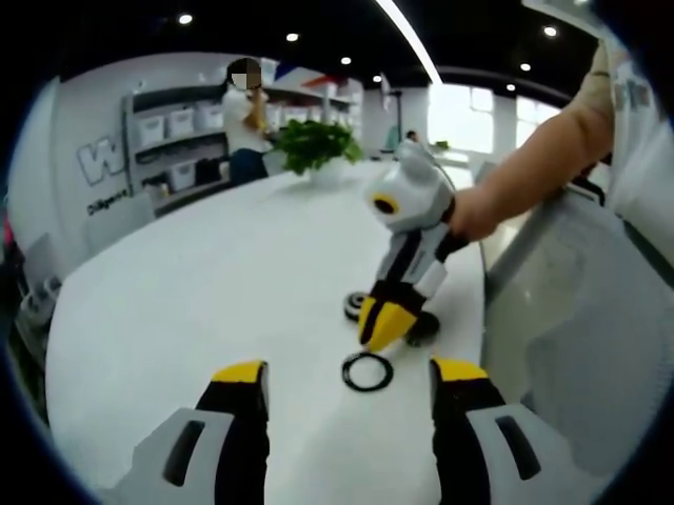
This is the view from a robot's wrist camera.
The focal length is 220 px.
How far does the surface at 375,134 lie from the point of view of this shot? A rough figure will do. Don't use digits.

Four hundred forty-nine centimetres

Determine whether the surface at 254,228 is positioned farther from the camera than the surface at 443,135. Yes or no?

No

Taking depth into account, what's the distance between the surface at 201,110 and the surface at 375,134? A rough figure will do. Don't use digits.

Three hundred ninety-four centimetres

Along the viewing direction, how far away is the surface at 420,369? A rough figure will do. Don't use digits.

Twenty centimetres

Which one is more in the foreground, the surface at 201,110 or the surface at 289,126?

The surface at 289,126

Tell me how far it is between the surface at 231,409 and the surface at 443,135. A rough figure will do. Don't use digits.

Five hundred thirty-six centimetres

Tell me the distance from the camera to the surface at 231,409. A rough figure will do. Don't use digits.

Six centimetres

